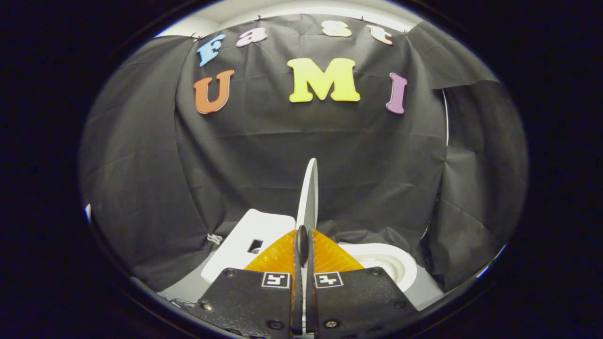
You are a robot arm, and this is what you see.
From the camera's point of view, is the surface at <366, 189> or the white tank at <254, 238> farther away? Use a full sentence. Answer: Between the white tank at <254, 238> and the surface at <366, 189>, the object deeper in the scene is the surface at <366, 189>.
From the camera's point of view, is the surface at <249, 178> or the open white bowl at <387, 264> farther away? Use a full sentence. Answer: Between the open white bowl at <387, 264> and the surface at <249, 178>, the object deeper in the scene is the surface at <249, 178>.
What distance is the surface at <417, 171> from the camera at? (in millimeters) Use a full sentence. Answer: The distance from the camera to the surface at <417, 171> is 856 mm.
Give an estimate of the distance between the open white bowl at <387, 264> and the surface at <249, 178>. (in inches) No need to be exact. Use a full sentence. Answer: The surface at <249, 178> lies at a distance from the open white bowl at <387, 264> of about 41 in.
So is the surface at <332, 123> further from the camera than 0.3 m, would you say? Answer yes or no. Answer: yes
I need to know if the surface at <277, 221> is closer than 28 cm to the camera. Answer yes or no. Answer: no
